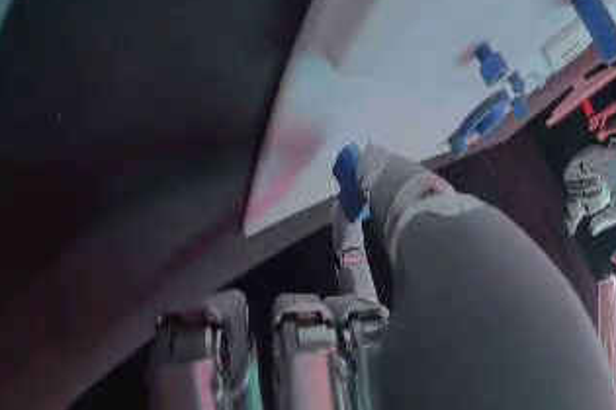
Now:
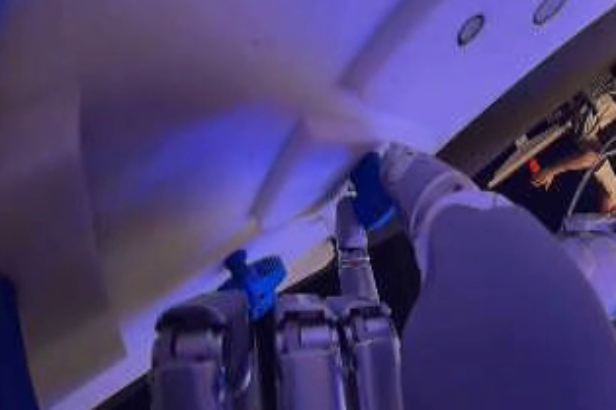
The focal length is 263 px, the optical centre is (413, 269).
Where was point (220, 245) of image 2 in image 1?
[518, 62]
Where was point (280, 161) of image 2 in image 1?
[566, 28]
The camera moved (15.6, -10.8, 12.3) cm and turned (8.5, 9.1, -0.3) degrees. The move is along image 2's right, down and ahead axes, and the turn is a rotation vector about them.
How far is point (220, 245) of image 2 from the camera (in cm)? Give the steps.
Match in image 1: (518, 62)
Lens distortion: too large to triangulate
Depth ≈ 10.8 cm
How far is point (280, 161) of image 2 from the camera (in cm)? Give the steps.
Match in image 1: (566, 28)
Lens distortion: too large to triangulate
Depth ≈ 9.0 cm
